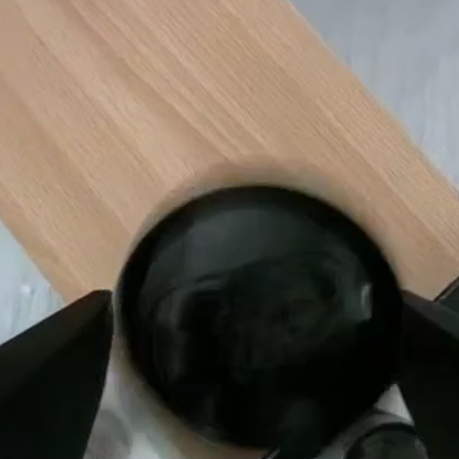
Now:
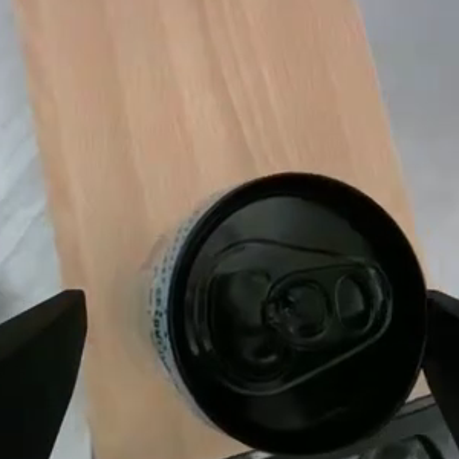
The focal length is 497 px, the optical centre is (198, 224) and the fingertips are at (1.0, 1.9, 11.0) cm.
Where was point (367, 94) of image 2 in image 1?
[281, 15]
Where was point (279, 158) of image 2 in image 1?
[227, 124]
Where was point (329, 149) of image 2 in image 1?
[271, 87]
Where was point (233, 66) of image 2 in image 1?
[134, 53]
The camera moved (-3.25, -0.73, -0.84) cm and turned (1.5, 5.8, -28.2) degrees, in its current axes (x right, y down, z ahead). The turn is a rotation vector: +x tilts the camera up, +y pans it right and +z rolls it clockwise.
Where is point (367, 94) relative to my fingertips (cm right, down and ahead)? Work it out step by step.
Same point in image 1: (281, 15)
Lens distortion: small
Corrected for the turn = (281, 15) rotated by (-1.5, -5.8, 28.2) degrees = (314, 84)
Shift in x = 314 - 367 = -53 px
Pixels from centre = 314 - 198 = 116 px
Depth = (focal length * move right - pixels from centre * move ahead) / shift = (497 * (-3.25) - 116 * (-0.84)) / (-53) = (-1615.25 - (-97.44)) / (-53) = -1517.81 / (-53) = 28.6 cm
Right of the camera = (x - centre x) * depth / focal length = (367 - 198) * 28.6 / 497 = 9.7 cm
Down from the camera = (y - centre y) * depth / focal length = (94 - 224) * 28.6 / 497 = -7.5 cm
From the fingertips = (right, down, depth) - fingertips = (9.7, -7.5, 28.6) - (1.0, 1.9, 11.0) = (8.7, -9.4, 17.6) cm
Would the fingertips close on that exact spot? no
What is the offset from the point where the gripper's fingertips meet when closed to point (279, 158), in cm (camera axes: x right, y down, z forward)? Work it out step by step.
Same point in image 1: (227, 124)
Lens distortion: small
Corrected for the turn = (227, 124) rotated by (-1.5, -5.8, 28.2) degrees = (219, 151)
Shift in x = 219 - 279 = -60 px
Pixels from centre = 219 - 198 = 21 px
Depth = (focal length * move right - pixels from centre * move ahead) / shift = (497 * (-3.25) - 21 * (-0.84)) / (-60) = (-1615.25 - (-17.64)) / (-60) = -1597.61 / (-60) = 26.6 cm
Right of the camera = (x - centre x) * depth / focal length = (279 - 198) * 26.6 / 497 = 4.3 cm
Down from the camera = (y - centre y) * depth / focal length = (158 - 224) * 26.6 / 497 = -3.5 cm
From the fingertips = (right, down, depth) - fingertips = (4.3, -3.5, 26.6) - (1.0, 1.9, 11.0) = (3.3, -5.4, 15.6) cm
Would the fingertips close on that exact spot? no
